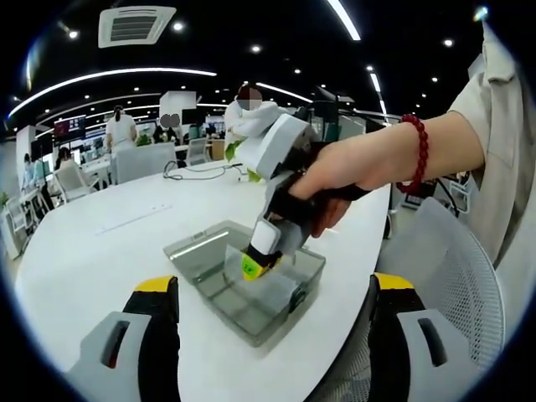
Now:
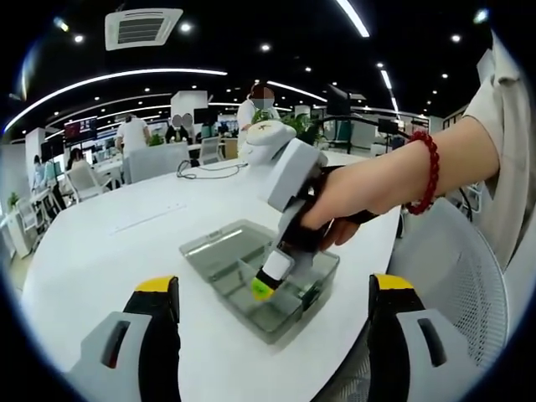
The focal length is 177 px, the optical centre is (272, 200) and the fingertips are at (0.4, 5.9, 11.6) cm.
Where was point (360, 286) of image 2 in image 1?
[347, 289]
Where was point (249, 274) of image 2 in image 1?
[234, 275]
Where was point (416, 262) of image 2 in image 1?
[405, 263]
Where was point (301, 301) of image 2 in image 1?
[288, 301]
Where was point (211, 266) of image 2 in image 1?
[196, 268]
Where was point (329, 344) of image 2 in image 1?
[317, 347]
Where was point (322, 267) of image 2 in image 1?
[307, 269]
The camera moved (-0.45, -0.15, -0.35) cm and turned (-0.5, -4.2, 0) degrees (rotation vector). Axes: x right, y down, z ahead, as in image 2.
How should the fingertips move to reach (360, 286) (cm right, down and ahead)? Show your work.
In image 1: (347, 289)
Lens distortion: too large to triangulate
Estimated depth ~ 23.3 cm
Right of the camera ~ 14.2 cm
Down from the camera ~ 13.9 cm
Offset = (right, down, depth) - fingertips = (14.2, 13.9, 23.3) - (0.4, 5.9, 11.6) = (13.8, 8.0, 11.7) cm
Would closing now pinch that exact spot? no
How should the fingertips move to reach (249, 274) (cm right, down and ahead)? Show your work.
In image 1: (234, 275)
Lens distortion: small
Without the rotation = (234, 275) rotated by (0.5, 4.2, 0) degrees = (247, 272)
Shift in x = 247 - 249 = -2 px, too small to triangulate
Estimated depth ~ 22.8 cm
Right of the camera ~ -3.1 cm
Down from the camera ~ 10.3 cm
Offset = (right, down, depth) - fingertips = (-3.1, 10.3, 22.8) - (0.4, 5.9, 11.6) = (-3.5, 4.4, 11.2) cm
Would closing now pinch that exact spot? no
